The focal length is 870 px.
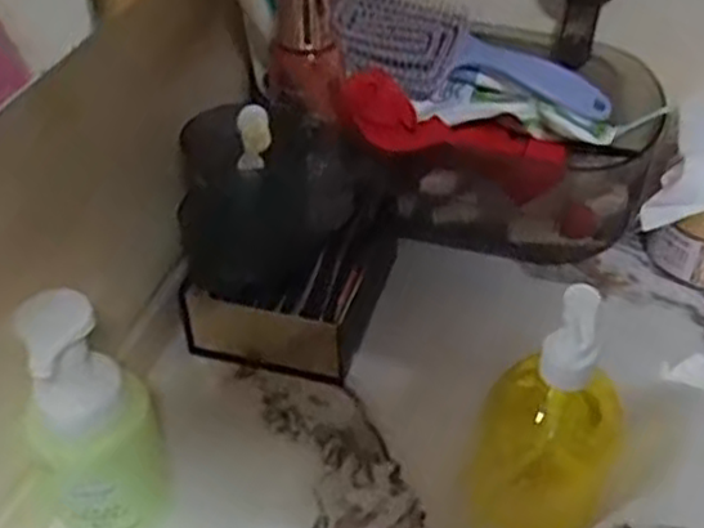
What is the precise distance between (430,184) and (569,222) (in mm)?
113

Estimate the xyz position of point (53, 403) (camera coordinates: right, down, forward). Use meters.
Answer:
(-0.153, 0.072, 0.460)

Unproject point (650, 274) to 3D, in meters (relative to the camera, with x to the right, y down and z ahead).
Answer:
(0.253, 0.009, 0.714)

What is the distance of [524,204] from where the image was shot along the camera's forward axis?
661 millimetres

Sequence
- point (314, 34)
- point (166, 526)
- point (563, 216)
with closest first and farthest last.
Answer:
1. point (166, 526)
2. point (314, 34)
3. point (563, 216)

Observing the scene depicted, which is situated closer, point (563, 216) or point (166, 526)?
point (166, 526)

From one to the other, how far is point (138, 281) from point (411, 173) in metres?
0.217

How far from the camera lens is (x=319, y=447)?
1.880 ft

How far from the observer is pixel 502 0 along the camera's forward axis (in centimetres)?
70.7

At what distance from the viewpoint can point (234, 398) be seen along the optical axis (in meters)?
0.615

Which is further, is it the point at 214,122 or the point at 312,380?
the point at 312,380

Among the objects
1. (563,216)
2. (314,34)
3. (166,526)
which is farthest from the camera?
(563,216)

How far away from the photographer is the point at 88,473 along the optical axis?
0.481 m

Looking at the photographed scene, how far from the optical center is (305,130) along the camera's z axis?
600 mm

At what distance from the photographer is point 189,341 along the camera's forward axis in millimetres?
631

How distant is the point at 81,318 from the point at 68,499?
0.118 m

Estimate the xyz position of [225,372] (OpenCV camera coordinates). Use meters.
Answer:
(-0.091, 0.079, 0.634)

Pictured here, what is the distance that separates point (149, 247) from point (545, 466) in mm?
295

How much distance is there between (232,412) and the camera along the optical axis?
1.984ft

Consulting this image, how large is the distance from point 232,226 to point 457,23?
0.245 metres

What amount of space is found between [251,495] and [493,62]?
362mm

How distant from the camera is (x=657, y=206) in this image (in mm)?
644
